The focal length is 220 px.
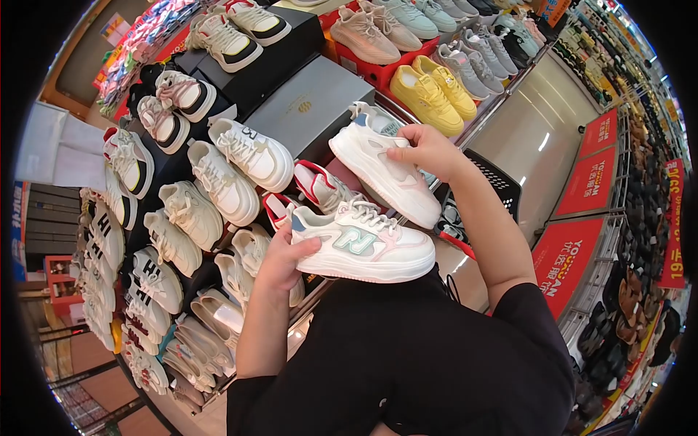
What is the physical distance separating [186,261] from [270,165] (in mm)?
314

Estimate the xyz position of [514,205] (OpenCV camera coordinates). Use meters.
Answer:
(0.794, -0.107, 0.902)

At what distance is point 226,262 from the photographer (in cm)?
54.2

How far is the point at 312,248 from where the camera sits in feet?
1.062

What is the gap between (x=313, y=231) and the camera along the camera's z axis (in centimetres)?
32.7

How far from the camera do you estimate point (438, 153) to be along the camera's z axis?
296 millimetres

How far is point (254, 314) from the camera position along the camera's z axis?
1.056 feet

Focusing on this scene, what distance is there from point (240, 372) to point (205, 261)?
0.333 meters

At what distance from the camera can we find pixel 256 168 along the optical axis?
0.424 m

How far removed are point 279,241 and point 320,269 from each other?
8.1 cm

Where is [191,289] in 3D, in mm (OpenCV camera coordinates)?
(-465, 177, 489)

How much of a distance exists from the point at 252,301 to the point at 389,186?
0.295 m

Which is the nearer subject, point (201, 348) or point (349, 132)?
point (349, 132)

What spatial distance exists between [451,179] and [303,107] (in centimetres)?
39.8

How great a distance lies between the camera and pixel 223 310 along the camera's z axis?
1.714 feet

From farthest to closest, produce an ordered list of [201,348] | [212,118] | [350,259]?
[201,348], [212,118], [350,259]

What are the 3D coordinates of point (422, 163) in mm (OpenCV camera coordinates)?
(102, -97, 323)

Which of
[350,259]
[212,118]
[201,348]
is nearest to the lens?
[350,259]

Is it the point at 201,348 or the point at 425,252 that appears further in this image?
the point at 201,348

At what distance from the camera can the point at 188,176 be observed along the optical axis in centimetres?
49.3

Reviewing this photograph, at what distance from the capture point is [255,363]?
31.0 cm

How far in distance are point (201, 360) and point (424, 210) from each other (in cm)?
84.0
